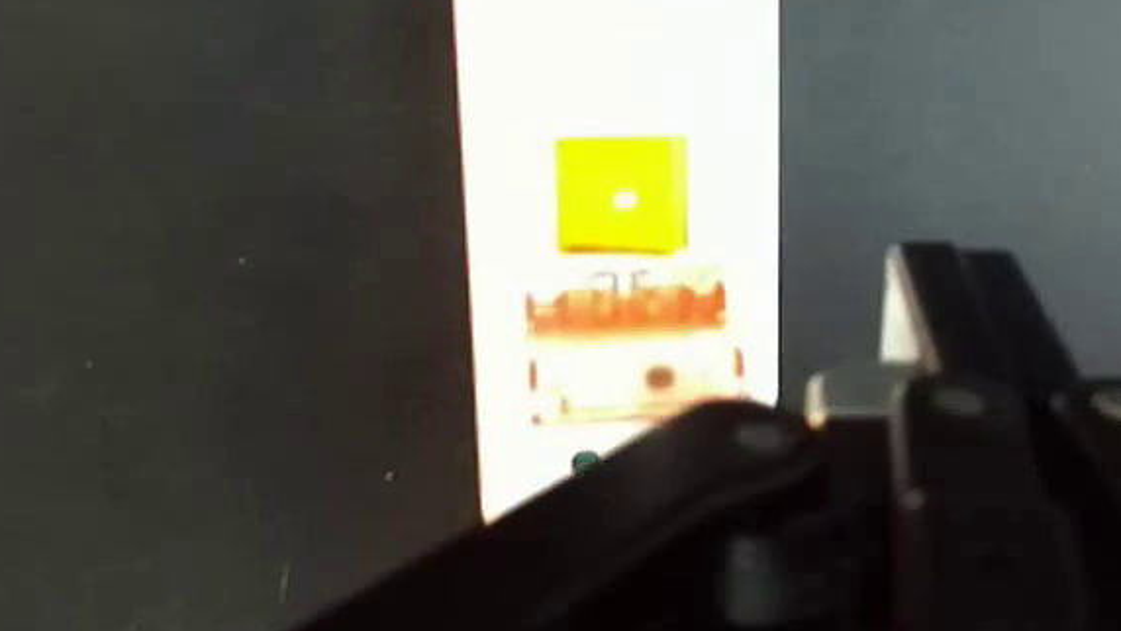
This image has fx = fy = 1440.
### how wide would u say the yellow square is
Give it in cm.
Around 2.0 cm, I'd say.

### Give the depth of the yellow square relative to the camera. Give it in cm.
Approximately 22.6 cm.

